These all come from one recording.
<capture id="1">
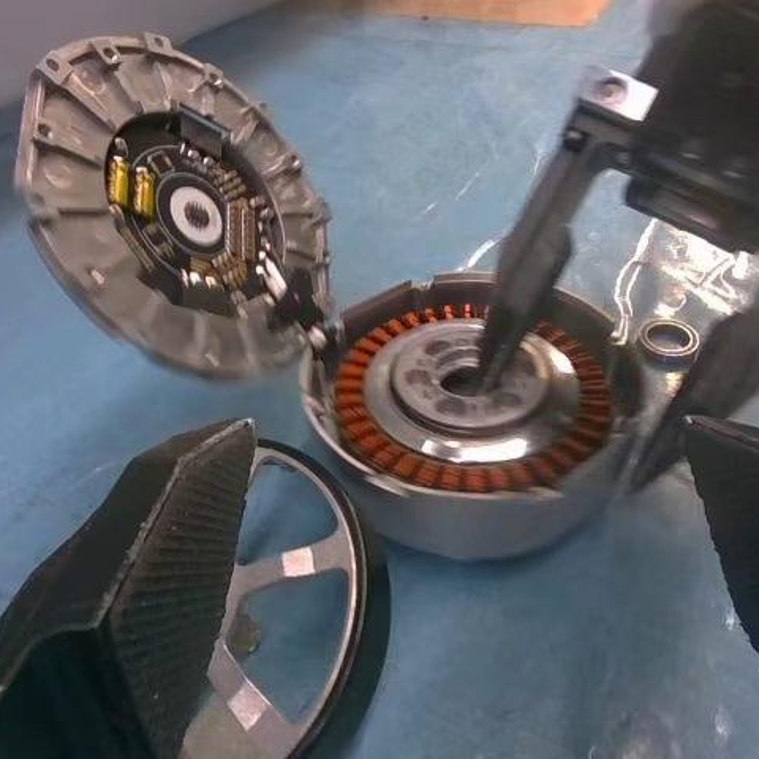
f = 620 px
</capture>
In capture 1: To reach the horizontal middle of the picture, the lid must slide right.
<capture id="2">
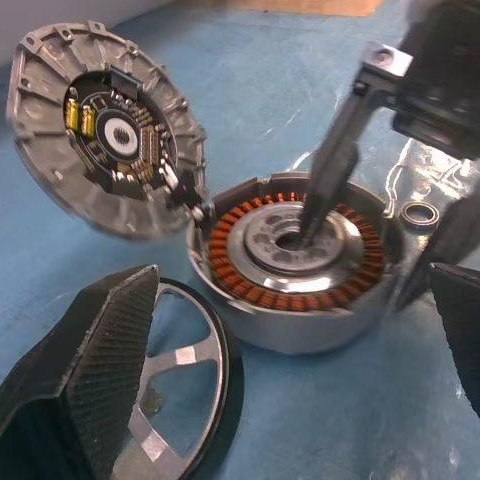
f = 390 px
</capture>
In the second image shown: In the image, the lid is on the left.
